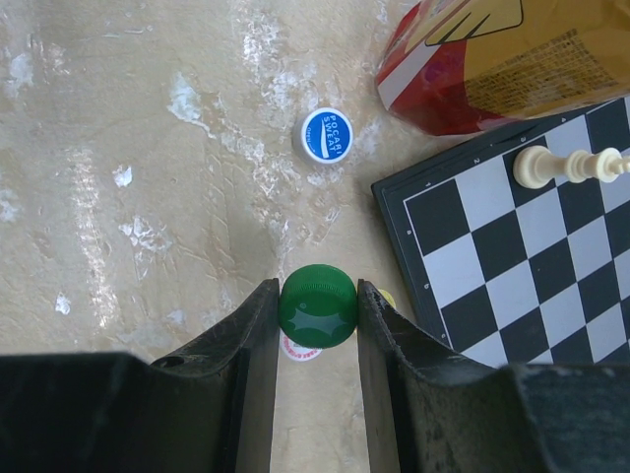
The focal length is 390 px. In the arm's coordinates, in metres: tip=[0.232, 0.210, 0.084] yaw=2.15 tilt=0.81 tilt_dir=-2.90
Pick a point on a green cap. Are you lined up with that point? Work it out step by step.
Green cap: pixel (318, 300)
Spot straight below the gripper: (319, 289)
Error right in the picture ~ -0.006 m
Error up in the picture ~ 0.002 m
Picture right, in the arm's axes = (cos(yaw), sin(yaw)) = (cos(2.15), sin(2.15)) = (-0.547, 0.837)
Picture up, in the arm's axes = (-sin(yaw), cos(yaw)) = (-0.837, -0.547)
Move = error right * picture right + error up * picture up = -0.006 * (-0.547, 0.837) + 0.002 * (-0.837, -0.547) = (0.002, -0.006) m
Target = tip + move = (0.232, 0.210) + (0.002, -0.006) = (0.234, 0.204) m
Distance to move = sqrt(0.002**2 + (-0.006)**2) = 0.006 m
Lined up (within 0.02 m)? 0.006 < 0.02, so yes
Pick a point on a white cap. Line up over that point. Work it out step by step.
White cap: pixel (322, 135)
Spot straight below the gripper: (319, 289)
Error right in the picture ~ 0.021 m
Error up in the picture ~ 0.066 m
Picture right, in the arm's axes = (cos(yaw), sin(yaw)) = (cos(2.15), sin(2.15)) = (-0.547, 0.837)
Picture up, in the arm's axes = (-sin(yaw), cos(yaw)) = (-0.837, -0.547)
Move = error right * picture right + error up * picture up = 0.021 * (-0.547, 0.837) + 0.066 * (-0.837, -0.547) = (-0.067, -0.019) m
Target = tip + move = (0.232, 0.210) + (-0.067, -0.019) = (0.165, 0.191) m
Distance to move = sqrt((-0.067)**2 + (-0.019)**2) = 0.070 m
Lined up already (within 0.02 m)? 0.070 >= 0.02, so no
